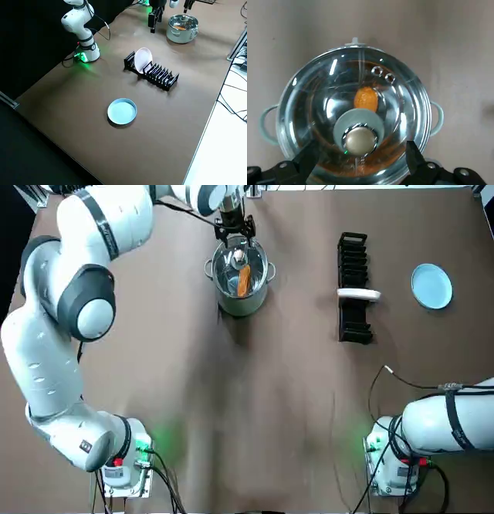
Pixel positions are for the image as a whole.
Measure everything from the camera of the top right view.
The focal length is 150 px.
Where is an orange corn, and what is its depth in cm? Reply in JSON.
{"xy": [365, 98], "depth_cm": 28.2}
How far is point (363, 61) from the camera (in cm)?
25.2
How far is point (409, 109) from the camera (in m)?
0.266
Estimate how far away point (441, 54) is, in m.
0.374
